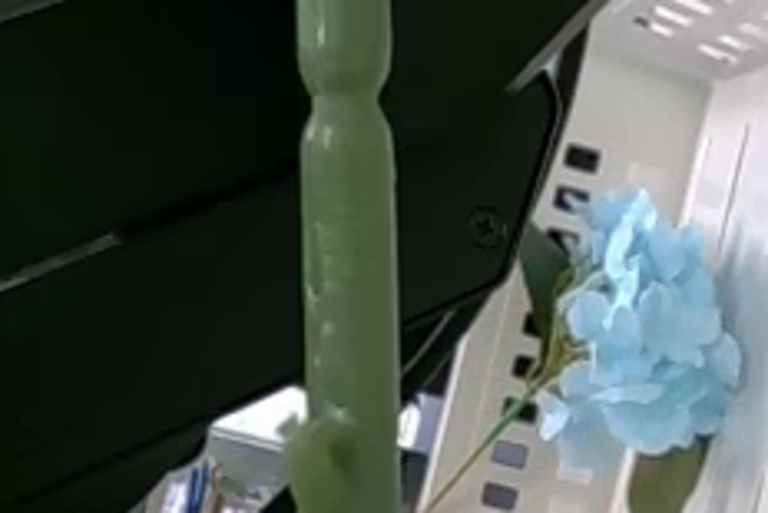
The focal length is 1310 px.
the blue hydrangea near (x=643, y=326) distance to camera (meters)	0.599
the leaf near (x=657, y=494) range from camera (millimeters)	665
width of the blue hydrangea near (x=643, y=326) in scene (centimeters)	8.4
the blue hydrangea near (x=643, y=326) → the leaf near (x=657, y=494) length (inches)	4.4
